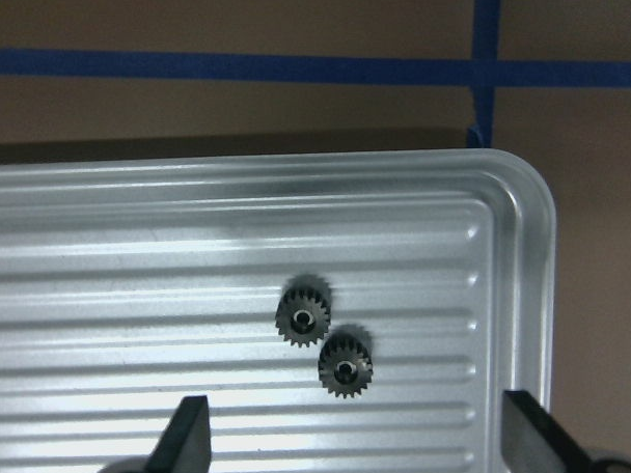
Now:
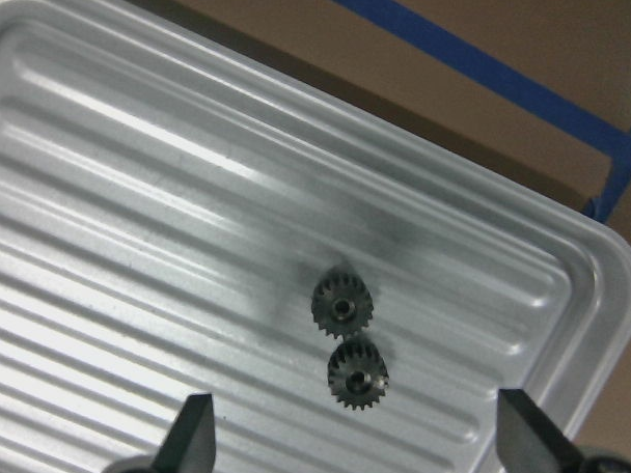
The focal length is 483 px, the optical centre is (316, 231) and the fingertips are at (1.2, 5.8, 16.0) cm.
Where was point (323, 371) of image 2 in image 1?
[317, 376]
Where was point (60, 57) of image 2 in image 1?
out of view
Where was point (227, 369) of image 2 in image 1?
[241, 409]
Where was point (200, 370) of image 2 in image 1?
[220, 420]
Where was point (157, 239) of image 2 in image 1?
[134, 331]
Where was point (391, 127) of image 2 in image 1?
[265, 157]
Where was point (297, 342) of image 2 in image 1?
[286, 362]
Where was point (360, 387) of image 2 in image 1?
[349, 376]
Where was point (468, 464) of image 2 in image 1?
[481, 396]
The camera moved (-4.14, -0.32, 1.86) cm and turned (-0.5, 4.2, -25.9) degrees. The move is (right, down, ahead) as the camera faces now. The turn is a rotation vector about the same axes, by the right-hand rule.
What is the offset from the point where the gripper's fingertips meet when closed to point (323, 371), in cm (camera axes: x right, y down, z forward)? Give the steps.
Same point in image 1: (317, 376)
Lens distortion: small
With the camera's turn undone = (317, 376) rotated by (0.5, -4.2, 25.9) degrees = (220, 351)
Parallax in x = 220 − 323 = -103 px
Pixels from centre = 220 − 316 = -96 px
Depth = (focal length × move right − pixels from centre × move ahead) / parallax = (483 × (-4.14) − (-96) × 1.86) / (-103) = (-1999.62 − (-178.56)) / (-103) = -1821.06 / (-103) = 17.7 cm
Right of the camera = (x − centre x) × depth / focal length = (323 − 316) × 17.7 / 483 = 0.3 cm
Down from the camera = (y − centre y) × depth / focal length = (371 − 231) × 17.7 / 483 = 5.1 cm
Offset = (right, down, depth) − fingertips = (0.3, 5.1, 17.7) − (1.2, 5.8, 16.0) = (-0.9, -0.7, 1.7) cm
Is that point where the fingertips would close? no
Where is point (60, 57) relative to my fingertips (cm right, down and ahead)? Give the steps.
Same point in image 1: out of view, so can't triangulate
Depth ≈ 16.2 cm
Right of the camera = (x − centre x) × depth / focal length = (60 − 316) × 16.2 / 483 = -8.6 cm
Down from the camera = (y − centre y) × depth / focal length = (57 − 231) × 16.2 / 483 = -5.8 cm
Offset = (right, down, depth) − fingertips = (-8.6, -5.8, 16.2) − (1.2, 5.8, 16.0) = (-9.8, -11.6, 0.2) cm
Is that point where the fingertips would close? no
